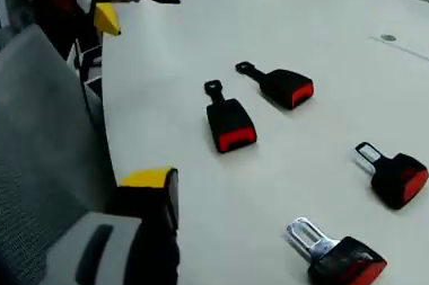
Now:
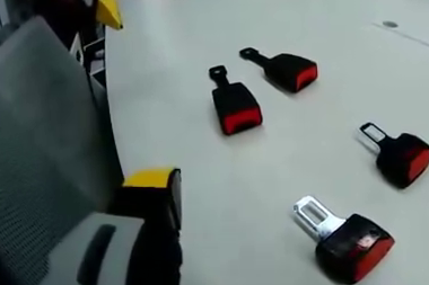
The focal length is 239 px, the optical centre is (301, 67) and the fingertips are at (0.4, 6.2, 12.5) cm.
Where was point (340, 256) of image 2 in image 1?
[332, 277]
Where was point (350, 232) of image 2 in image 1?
[343, 254]
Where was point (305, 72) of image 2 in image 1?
[301, 89]
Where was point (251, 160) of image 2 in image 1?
[245, 179]
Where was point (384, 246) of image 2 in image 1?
[376, 268]
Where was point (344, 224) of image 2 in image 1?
[337, 246]
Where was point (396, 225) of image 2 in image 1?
[389, 247]
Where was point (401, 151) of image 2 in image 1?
[396, 172]
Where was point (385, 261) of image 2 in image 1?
[377, 283]
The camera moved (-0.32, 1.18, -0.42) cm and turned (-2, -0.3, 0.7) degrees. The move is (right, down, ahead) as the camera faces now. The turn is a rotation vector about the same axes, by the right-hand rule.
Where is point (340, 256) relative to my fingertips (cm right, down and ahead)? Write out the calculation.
Match in image 1: (332, 277)
Lens distortion: too large to triangulate
Depth by eye ≈ 12.8 cm
Right of the camera ≈ 2.8 cm
Down from the camera ≈ 13.4 cm
Offset = (right, down, depth) - fingertips = (2.8, 13.4, 12.8) - (0.4, 6.2, 12.5) = (2.4, 7.2, 0.3) cm
If I closed now, would that point be between the fingertips? no
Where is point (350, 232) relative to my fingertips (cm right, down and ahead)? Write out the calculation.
Match in image 1: (343, 254)
Lens distortion: too large to triangulate
Depth by eye ≈ 14.4 cm
Right of the camera ≈ 3.7 cm
Down from the camera ≈ 12.4 cm
Offset = (right, down, depth) - fingertips = (3.7, 12.4, 14.4) - (0.4, 6.2, 12.5) = (3.3, 6.2, 1.9) cm
If I closed now, would that point be between the fingertips? no
